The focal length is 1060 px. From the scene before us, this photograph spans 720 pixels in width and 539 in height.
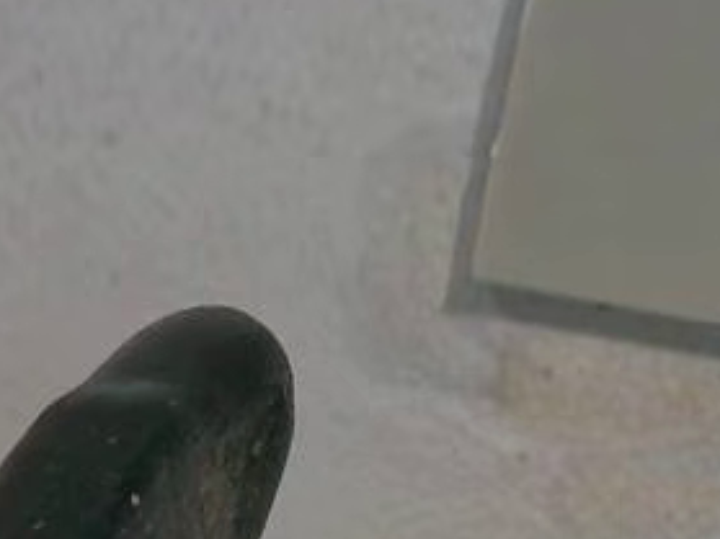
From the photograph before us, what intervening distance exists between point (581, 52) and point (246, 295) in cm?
8.3

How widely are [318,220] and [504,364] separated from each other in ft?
0.152

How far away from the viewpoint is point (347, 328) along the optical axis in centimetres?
21.2

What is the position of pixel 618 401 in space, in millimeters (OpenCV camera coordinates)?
(52, 27, 205)

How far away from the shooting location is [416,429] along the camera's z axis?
21.8 centimetres

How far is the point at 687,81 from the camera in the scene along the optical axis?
174mm

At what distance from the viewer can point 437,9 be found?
18.2 cm

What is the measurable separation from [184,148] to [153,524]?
0.456 ft

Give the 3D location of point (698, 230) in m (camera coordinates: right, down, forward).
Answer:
(0.062, -0.007, 0.185)

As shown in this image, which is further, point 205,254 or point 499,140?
point 205,254

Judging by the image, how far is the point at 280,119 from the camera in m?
0.197

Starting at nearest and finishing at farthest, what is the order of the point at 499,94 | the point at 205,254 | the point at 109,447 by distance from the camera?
the point at 109,447
the point at 499,94
the point at 205,254

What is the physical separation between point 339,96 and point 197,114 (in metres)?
0.027

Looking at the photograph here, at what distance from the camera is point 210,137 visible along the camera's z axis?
0.202m

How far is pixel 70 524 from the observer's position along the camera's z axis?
0.224 ft

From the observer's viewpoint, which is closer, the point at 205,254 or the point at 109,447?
the point at 109,447

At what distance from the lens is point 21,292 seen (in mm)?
226

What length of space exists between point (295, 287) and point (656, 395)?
75mm

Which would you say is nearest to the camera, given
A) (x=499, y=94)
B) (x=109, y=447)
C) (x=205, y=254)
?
(x=109, y=447)

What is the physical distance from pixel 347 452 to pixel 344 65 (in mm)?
83

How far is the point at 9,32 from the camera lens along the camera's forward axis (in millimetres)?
203

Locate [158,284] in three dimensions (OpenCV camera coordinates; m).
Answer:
(-0.039, 0.003, 0.218)
